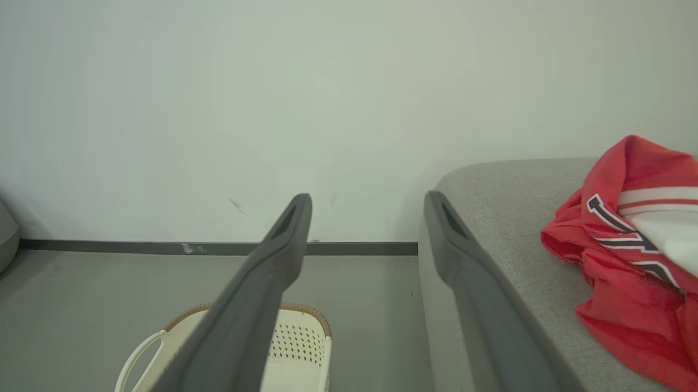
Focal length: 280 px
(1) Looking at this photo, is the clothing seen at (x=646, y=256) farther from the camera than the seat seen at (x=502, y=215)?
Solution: Nope.
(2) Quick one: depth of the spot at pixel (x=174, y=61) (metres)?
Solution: 0.55 m.
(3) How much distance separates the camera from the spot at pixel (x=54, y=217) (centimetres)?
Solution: 85 cm.
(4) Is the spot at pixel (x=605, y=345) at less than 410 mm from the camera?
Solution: Yep.
